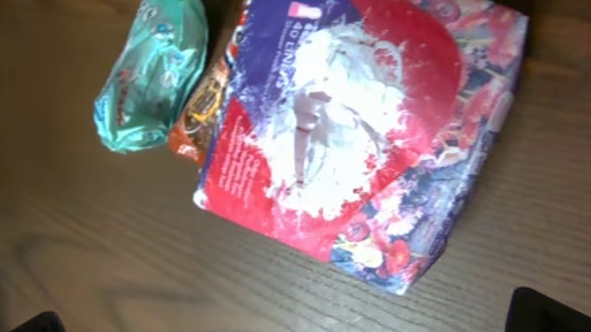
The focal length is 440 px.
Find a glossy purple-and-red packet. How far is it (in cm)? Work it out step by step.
Pixel: (365, 113)
Endpoints: (229, 84), (484, 159)
Apparent size = √((484 - 229)² + (159 - 84)²) = 266 px
Real size ≈ 11.4 cm
Distance = focal length × real size / apparent size = 440 × 11.4 / 266 = 18.9 cm
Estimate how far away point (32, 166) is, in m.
0.370
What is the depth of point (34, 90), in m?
0.359
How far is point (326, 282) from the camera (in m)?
0.258
